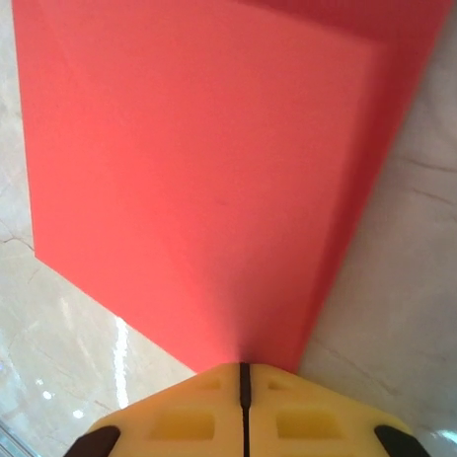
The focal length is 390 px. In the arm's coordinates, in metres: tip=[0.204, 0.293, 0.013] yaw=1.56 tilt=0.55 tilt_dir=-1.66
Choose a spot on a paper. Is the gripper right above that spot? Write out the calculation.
Paper: at (195, 169)
Spot straight below the gripper: (246, 384)
Offset right in the picture ≈ -0.011 m
Offset up in the picture ≈ 0.052 m
Picture right, in the arm's axes = (cos(yaw), sin(yaw)) = (cos(1.56), sin(1.56)) = (0.011, 1.000)
Picture up, in the arm's axes = (-sin(yaw), cos(yaw)) = (-1.000, 0.011)
Move = offset right × picture right + offset up × picture up = -0.011 × (0.011, 1.000) + 0.052 × (-1.000, 0.011) = (-0.052, -0.010) m
Goal = tip + move = (0.204, 0.293) + (-0.052, -0.010) = (0.152, 0.283) m
Distance to move = √((-0.052)² + (-0.010)²) = 0.053 m
Lined up (within 0.02 m)? 0.053 ≥ 0.02, so no
